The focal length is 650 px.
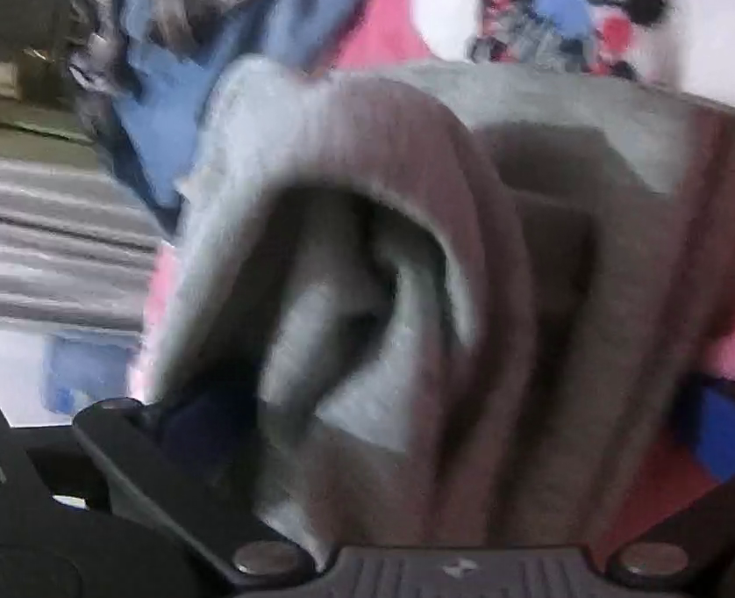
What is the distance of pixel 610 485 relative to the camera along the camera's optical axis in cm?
11.1

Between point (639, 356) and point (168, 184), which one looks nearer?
point (639, 356)

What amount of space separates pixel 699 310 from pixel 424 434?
0.054 m

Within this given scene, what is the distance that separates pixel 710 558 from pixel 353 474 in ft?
0.180

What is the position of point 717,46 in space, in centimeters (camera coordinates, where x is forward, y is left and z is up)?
(10.7, -6.8, 4.9)

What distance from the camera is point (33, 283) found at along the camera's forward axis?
6.220 feet

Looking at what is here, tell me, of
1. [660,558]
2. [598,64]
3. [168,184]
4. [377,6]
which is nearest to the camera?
[660,558]

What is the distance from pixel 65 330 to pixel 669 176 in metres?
2.214

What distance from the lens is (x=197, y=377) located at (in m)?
0.103

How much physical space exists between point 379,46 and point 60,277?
1.935 metres

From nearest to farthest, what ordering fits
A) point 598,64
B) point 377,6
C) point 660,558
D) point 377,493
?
point 660,558 < point 377,493 < point 598,64 < point 377,6

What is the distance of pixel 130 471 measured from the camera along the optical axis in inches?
2.96

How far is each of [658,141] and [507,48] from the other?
0.089 m

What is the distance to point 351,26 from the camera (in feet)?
1.005

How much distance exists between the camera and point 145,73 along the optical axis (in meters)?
0.417

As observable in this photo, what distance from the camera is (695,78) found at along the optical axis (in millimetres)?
111

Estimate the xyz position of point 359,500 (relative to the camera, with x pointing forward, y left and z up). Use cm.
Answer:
(9.6, 0.2, -3.1)

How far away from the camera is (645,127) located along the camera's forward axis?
10.6cm

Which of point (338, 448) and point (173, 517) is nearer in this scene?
point (173, 517)

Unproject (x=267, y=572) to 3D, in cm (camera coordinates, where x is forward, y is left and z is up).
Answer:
(6.0, 1.0, -2.7)

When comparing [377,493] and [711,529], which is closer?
[711,529]

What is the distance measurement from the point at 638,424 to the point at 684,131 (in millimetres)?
54

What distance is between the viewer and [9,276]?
1.852 metres
